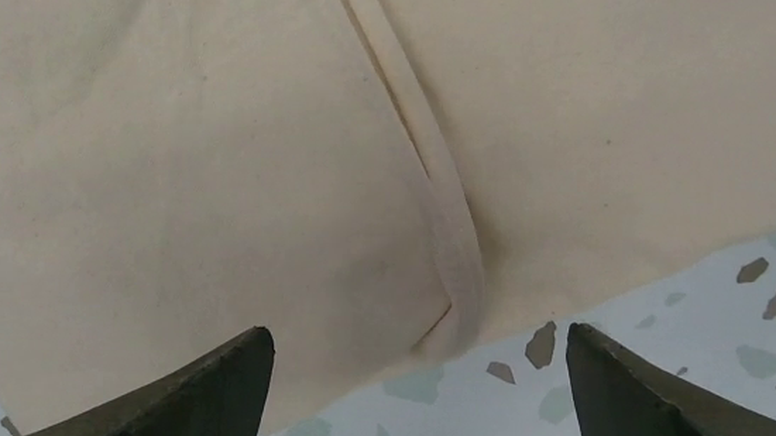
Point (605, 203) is 0.0 centimetres above the work surface.
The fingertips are 6.5 centimetres off the work surface.
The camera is 20.4 centimetres above the work surface.
